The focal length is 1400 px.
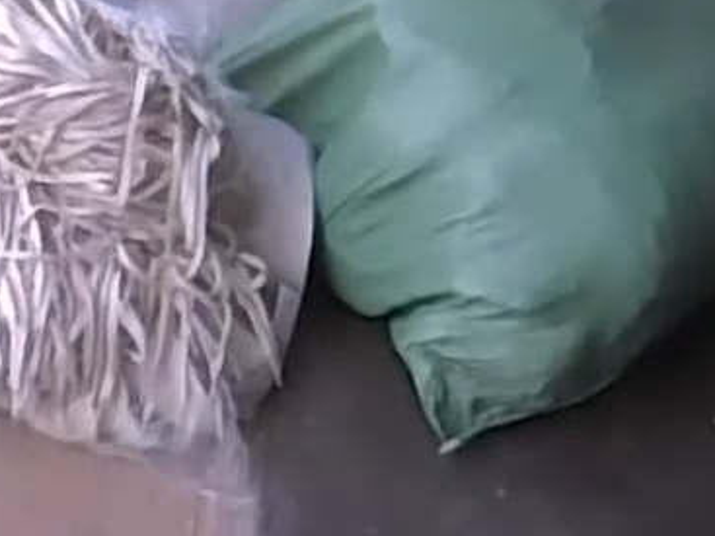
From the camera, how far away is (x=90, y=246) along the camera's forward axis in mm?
1340

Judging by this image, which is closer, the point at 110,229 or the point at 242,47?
the point at 110,229

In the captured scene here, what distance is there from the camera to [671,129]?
1539 millimetres

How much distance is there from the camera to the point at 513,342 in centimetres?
144.8

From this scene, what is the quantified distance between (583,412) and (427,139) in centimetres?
37.6

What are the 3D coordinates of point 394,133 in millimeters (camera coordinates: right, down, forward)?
(37, -137, 1464)

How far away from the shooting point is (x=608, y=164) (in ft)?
4.447

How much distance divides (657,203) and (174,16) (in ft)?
3.188

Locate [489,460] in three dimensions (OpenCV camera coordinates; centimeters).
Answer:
(14.2, 20.8, 151.0)

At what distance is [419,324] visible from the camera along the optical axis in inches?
58.91

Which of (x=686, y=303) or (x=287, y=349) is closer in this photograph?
(x=287, y=349)

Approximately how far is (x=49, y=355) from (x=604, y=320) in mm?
559

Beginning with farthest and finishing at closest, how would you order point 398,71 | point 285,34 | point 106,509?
point 285,34, point 398,71, point 106,509

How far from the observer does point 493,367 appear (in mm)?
1462

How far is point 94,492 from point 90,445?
0.047 metres

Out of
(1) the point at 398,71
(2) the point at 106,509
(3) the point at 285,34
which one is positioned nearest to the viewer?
(2) the point at 106,509

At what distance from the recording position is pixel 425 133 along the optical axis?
4.778 feet

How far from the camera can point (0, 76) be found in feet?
4.341

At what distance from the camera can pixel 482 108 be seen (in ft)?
4.704

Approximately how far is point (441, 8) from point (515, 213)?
0.238 metres

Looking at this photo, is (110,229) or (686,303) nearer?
(110,229)

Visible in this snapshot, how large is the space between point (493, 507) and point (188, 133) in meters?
0.499

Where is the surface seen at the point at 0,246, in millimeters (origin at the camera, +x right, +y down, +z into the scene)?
(-335, -21, 1300)
